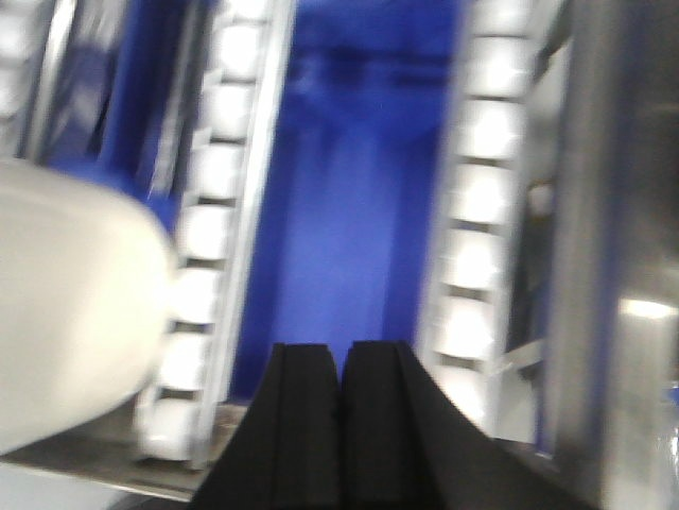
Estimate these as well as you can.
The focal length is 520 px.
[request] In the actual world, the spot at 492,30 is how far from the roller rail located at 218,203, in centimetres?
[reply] 17.7
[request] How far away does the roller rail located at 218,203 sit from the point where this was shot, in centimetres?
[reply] 28.7
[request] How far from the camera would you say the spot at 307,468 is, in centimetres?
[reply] 7.8
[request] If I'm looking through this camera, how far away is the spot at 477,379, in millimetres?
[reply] 263
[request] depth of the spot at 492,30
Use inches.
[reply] 11.3
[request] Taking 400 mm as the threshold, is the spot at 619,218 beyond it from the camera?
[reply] no
